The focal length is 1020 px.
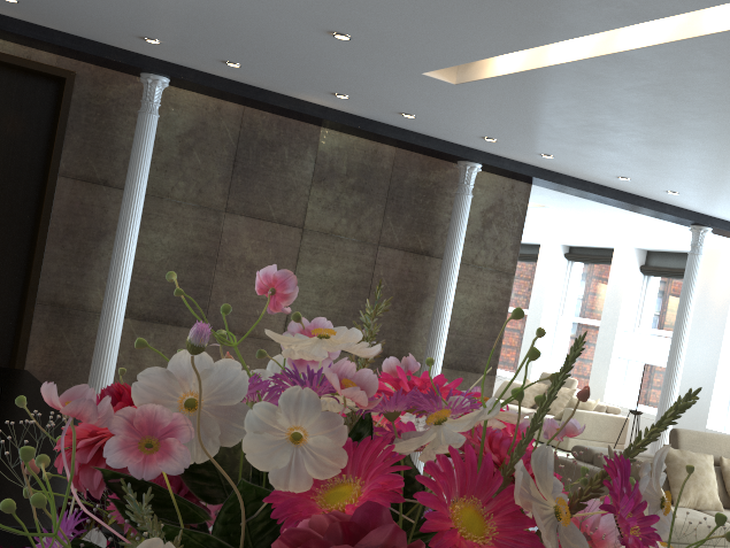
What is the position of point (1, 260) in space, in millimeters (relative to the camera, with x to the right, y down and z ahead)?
(-2831, -104, 8022)

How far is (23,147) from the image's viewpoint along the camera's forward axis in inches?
317

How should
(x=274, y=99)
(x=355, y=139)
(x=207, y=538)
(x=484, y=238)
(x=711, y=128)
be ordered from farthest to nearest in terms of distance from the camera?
(x=484, y=238), (x=355, y=139), (x=274, y=99), (x=711, y=128), (x=207, y=538)

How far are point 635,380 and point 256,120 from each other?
8.43 meters

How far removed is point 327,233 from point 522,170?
1910 mm

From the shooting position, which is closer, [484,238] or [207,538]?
[207,538]

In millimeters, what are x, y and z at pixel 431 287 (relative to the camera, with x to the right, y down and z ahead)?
(624, 131, 9518)

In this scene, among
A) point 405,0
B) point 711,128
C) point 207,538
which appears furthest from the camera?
point 711,128

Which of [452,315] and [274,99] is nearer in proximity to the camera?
[274,99]

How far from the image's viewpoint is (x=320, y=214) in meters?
8.97

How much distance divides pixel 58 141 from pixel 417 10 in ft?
12.2

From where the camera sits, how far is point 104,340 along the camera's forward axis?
7879mm

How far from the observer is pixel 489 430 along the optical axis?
58cm

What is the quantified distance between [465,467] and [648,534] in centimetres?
14

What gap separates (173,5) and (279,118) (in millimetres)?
2641

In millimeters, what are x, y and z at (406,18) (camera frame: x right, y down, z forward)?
(222, -1356, 5511)

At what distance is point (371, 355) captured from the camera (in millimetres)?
601

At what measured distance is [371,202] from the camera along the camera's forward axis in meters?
9.19

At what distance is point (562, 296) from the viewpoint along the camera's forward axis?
54.9 ft

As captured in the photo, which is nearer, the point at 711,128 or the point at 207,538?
the point at 207,538

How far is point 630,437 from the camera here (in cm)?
1428

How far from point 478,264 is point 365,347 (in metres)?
9.22

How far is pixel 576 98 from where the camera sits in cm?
654
